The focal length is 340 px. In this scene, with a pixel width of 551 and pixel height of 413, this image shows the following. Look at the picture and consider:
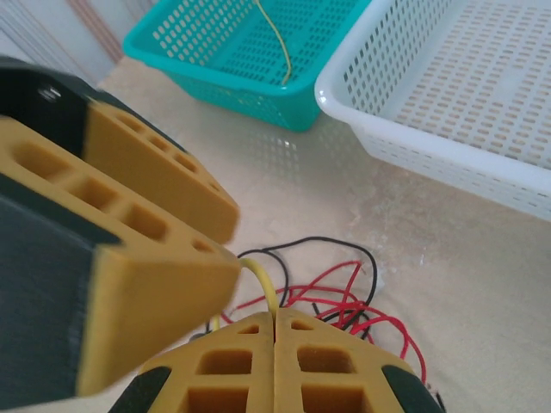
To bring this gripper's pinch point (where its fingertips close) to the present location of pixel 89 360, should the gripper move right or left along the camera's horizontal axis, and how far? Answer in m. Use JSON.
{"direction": "left", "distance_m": 0.036}

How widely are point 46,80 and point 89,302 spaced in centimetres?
8.9

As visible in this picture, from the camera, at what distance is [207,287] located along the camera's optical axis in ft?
0.260

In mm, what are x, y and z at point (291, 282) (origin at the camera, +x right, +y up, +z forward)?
(17, -75, 325)

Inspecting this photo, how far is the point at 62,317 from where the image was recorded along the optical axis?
6.1 cm

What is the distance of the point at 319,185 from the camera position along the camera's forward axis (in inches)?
14.38

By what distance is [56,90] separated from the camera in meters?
0.112

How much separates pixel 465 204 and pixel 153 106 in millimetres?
428

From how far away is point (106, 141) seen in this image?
4.50 inches

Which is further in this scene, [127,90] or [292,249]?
[127,90]

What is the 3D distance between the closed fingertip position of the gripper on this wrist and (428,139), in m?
0.196

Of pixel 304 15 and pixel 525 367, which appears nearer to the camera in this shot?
pixel 525 367

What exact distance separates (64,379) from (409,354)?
0.885ft

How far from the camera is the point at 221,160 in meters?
0.417

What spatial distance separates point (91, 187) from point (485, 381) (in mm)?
298

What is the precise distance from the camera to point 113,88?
551 mm

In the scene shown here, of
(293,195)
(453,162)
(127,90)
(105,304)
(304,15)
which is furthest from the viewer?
(127,90)

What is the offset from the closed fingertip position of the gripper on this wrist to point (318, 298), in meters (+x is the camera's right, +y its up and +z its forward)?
(0.040, -0.052, 0.213)

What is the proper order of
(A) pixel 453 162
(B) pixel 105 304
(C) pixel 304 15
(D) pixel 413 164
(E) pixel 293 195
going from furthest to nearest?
(C) pixel 304 15
(E) pixel 293 195
(D) pixel 413 164
(A) pixel 453 162
(B) pixel 105 304

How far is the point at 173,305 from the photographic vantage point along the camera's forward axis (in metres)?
0.073

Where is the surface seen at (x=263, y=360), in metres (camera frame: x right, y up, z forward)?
(-0.002, -0.031, 0.067)

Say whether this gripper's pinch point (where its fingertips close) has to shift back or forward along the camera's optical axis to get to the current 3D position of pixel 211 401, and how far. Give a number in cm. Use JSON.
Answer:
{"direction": "back", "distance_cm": 3.3}

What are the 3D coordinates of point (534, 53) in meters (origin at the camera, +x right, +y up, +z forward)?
(0.281, 0.162, 0.363)

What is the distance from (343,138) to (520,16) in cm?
25.1

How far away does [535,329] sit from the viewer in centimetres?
25.7

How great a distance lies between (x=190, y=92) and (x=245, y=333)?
1.408 ft
